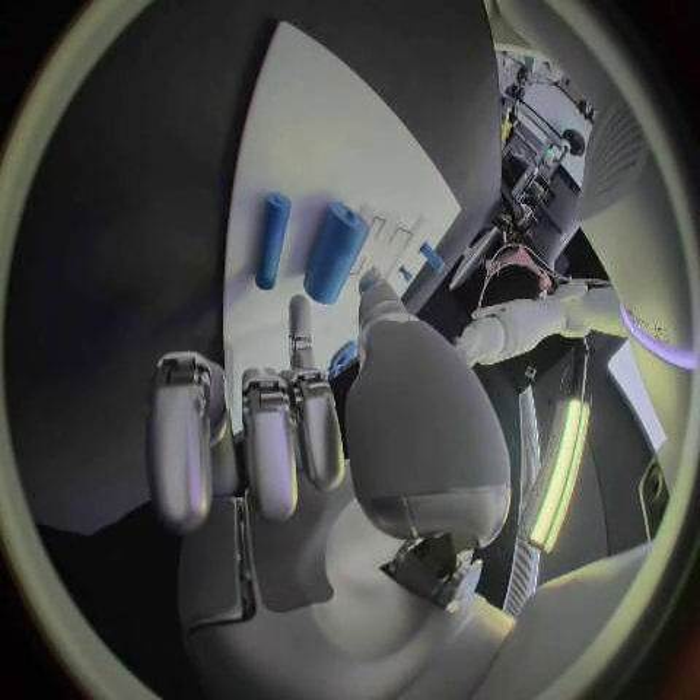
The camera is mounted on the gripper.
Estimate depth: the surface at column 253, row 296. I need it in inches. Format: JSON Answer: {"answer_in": 5.6}
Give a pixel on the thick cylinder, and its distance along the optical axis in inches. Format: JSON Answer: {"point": [337, 250], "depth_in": 5.0}
